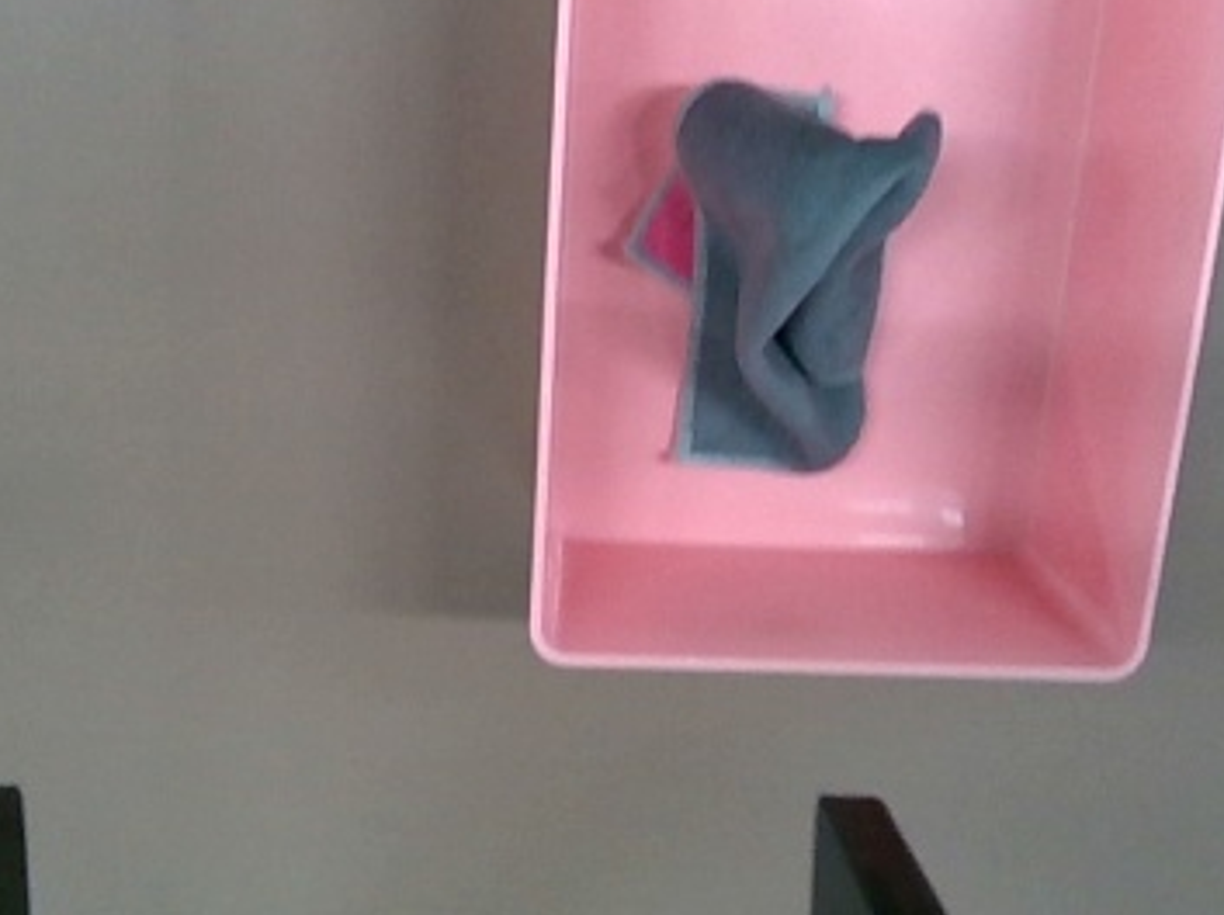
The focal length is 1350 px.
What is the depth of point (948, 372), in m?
0.598
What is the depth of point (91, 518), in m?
0.606
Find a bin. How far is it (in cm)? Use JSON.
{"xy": [1173, 195], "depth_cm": 50.8}
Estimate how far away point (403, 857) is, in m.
0.652
